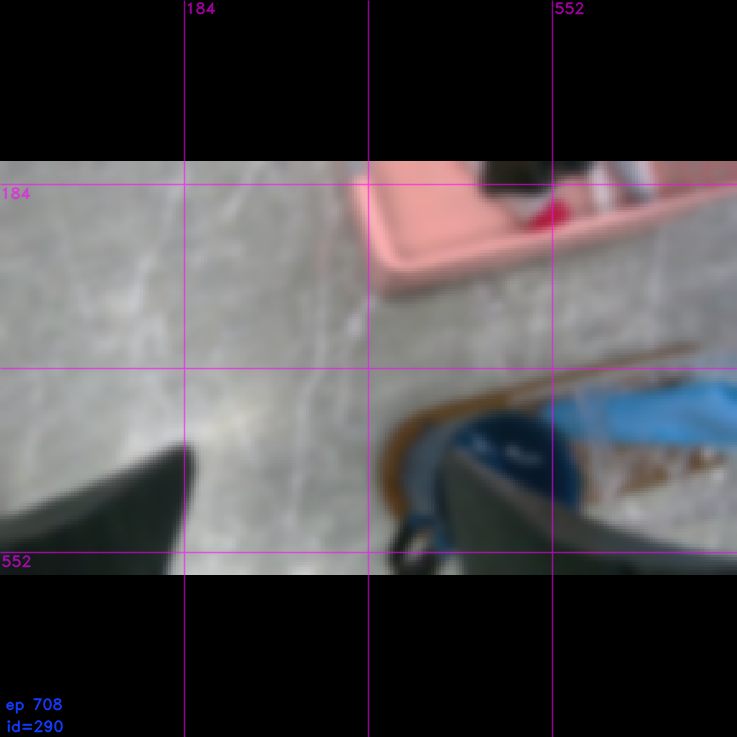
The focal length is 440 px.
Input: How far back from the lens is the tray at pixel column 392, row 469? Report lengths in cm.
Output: 32 cm
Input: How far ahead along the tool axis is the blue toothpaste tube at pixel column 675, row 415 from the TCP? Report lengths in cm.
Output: 5 cm
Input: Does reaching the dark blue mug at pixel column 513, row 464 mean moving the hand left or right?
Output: right
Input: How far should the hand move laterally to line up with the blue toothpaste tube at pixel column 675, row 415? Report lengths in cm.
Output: right 17 cm
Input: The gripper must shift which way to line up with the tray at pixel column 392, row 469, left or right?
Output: right
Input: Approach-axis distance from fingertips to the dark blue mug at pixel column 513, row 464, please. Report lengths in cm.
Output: 7 cm
